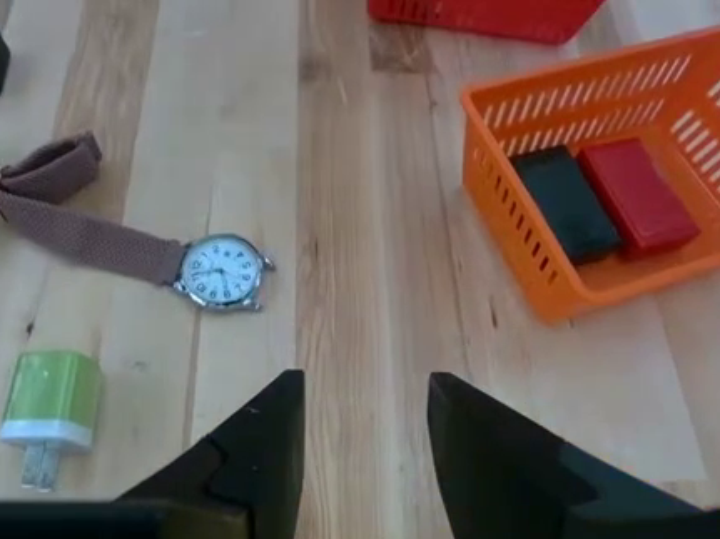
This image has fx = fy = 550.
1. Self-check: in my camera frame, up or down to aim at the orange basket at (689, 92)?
up
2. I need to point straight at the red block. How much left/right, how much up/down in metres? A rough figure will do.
right: 0.15, then up: 0.01
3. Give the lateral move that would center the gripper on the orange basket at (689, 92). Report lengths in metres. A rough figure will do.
right: 0.19
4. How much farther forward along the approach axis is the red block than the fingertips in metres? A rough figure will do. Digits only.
0.17
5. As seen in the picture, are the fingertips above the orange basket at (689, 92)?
Nope.
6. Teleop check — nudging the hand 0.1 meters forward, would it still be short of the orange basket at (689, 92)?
Yep.
